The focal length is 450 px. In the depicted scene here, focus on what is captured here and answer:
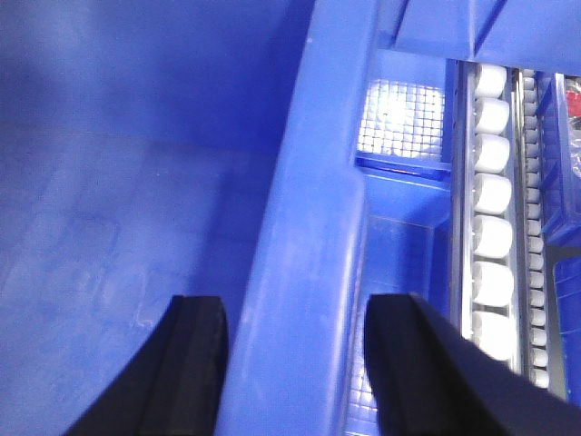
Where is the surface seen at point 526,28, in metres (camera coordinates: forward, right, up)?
(0.339, 0.176, 0.131)

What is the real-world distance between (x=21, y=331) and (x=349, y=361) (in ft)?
0.762

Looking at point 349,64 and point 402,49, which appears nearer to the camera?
point 349,64

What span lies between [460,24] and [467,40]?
0.019 meters

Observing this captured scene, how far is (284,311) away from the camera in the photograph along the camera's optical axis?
11.4 centimetres

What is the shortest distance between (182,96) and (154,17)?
5.9 cm

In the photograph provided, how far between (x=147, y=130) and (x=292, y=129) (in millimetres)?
198

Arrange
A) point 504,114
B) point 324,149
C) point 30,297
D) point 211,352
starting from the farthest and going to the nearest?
point 504,114 > point 30,297 > point 324,149 > point 211,352

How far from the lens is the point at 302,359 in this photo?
0.356 ft

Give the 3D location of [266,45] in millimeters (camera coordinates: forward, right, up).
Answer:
(221, -12, 77)

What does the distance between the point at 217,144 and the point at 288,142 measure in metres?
0.184

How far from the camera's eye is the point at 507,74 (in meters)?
0.411

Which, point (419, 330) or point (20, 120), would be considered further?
point (20, 120)

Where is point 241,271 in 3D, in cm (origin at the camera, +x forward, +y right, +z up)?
(28.1, -3.0, -4.2)

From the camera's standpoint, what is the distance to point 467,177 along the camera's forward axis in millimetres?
356

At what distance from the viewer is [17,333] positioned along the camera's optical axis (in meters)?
0.264

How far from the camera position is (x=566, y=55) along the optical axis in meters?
0.353

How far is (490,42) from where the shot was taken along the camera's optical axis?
35.7cm

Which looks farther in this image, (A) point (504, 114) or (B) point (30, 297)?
(A) point (504, 114)

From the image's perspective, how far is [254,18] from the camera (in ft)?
0.687

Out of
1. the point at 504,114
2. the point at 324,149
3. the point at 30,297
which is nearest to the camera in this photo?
the point at 324,149

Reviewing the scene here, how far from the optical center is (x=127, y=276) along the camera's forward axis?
279 millimetres

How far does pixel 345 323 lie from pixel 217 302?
0.108 feet
